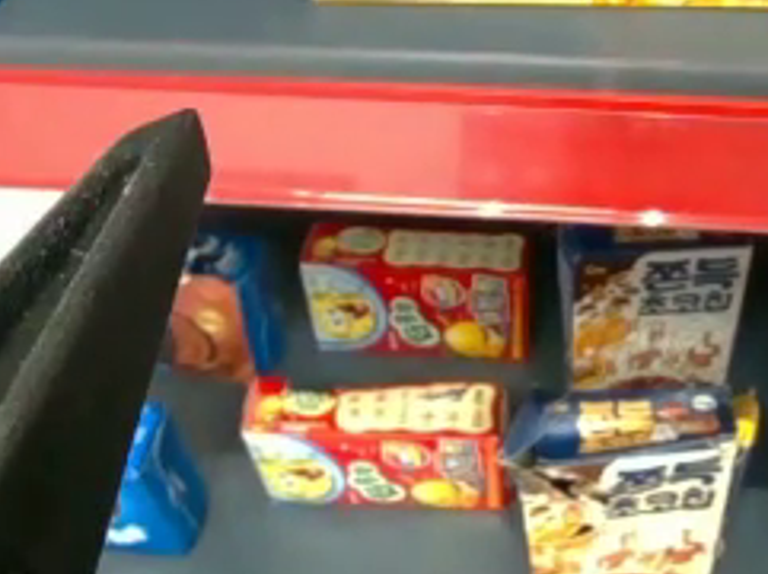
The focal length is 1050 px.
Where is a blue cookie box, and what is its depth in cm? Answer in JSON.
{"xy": [164, 502], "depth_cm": 58.1}
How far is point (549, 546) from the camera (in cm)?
55.2
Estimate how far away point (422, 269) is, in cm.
64.0
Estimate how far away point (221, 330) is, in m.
0.653
